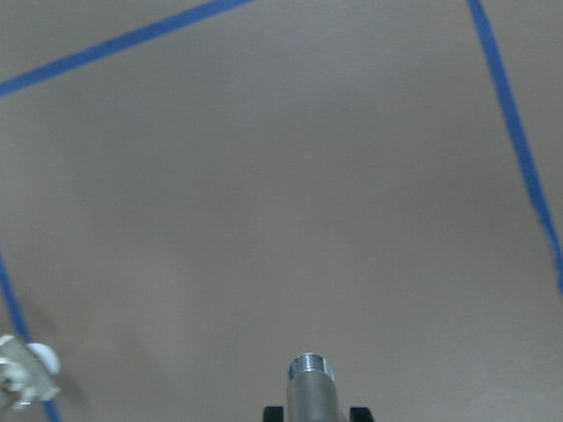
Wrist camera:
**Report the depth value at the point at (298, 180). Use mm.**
293 mm from the camera.

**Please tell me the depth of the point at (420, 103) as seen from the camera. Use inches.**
It's about 11.2 in away.

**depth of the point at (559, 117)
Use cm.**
About 27.7 cm.

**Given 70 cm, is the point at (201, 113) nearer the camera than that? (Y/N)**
Y

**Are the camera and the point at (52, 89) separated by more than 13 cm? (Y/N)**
Y

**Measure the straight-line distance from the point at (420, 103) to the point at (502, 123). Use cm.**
Estimated: 5.8 cm.

